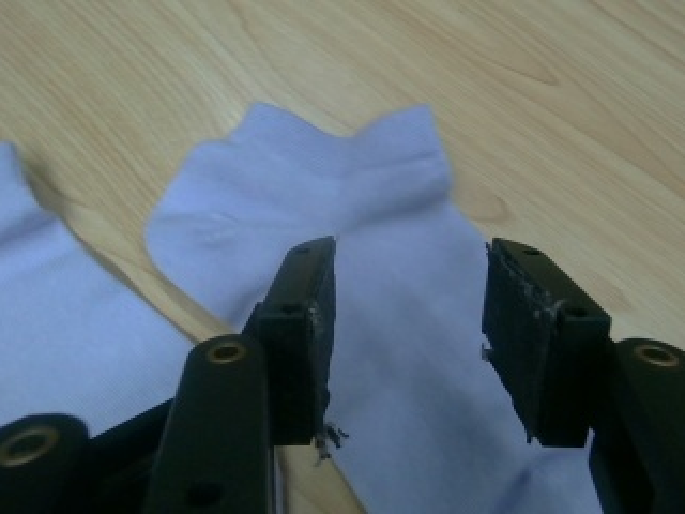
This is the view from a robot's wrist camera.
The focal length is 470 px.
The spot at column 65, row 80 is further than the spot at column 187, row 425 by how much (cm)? The spot at column 65, row 80 is 11.5 cm farther back.
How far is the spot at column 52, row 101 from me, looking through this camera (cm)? 17.0 cm from the camera.
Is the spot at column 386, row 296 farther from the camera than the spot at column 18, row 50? no
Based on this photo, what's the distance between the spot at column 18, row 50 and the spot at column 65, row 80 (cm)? approx 2.3 cm
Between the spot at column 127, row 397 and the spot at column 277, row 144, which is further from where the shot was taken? The spot at column 277, row 144 is more distant.
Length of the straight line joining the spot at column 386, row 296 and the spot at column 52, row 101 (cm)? approx 13.7 cm
